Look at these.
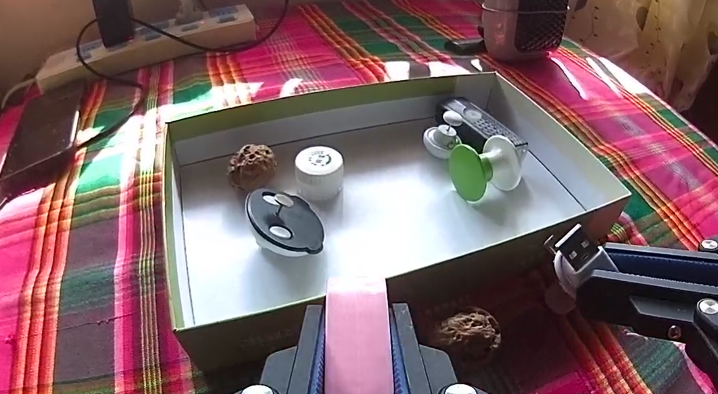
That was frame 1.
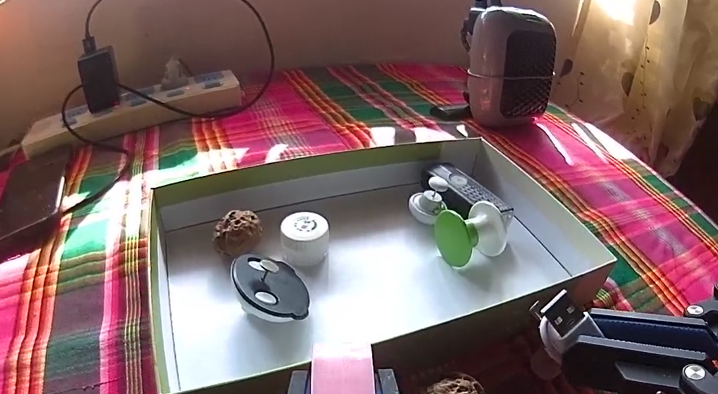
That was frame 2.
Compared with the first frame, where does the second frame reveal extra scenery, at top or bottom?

top

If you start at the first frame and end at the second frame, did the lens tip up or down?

up

